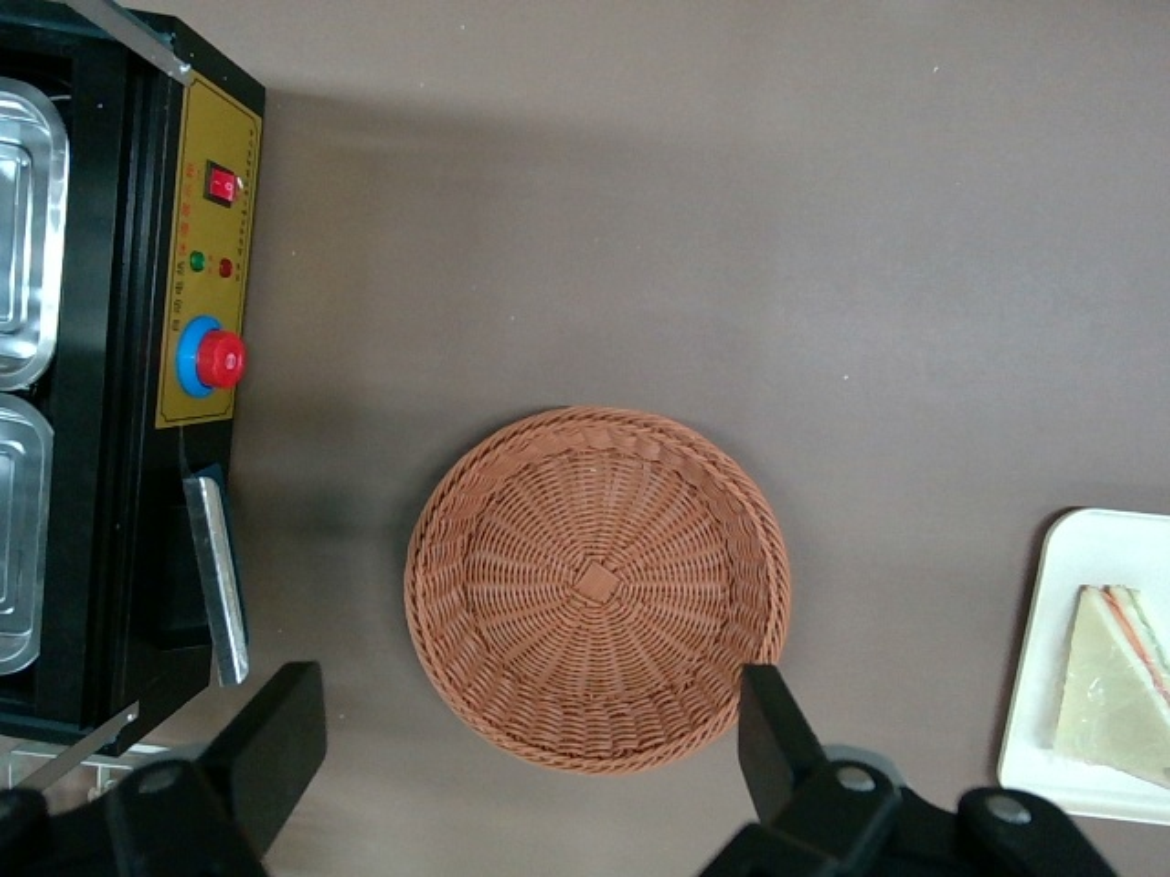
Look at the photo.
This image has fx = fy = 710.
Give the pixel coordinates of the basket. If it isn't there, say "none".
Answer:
(600, 583)
